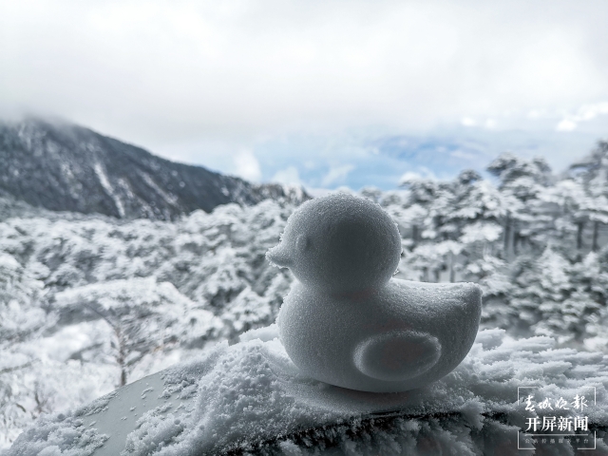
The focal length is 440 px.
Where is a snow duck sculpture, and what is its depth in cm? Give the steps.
Location: (367, 301)
Edges: (287, 225), (443, 375)
Span in pixels = √((443 - 287)² + (375 - 225)²) = 216 px
True span ≈ 9.4 cm
Distance from the camera = focal length · true span / span in pixels = 440 · 9.4 / 216 = 19.1 cm
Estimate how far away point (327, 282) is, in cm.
19.1
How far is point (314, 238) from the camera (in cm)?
18.7
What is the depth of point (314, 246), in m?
0.187
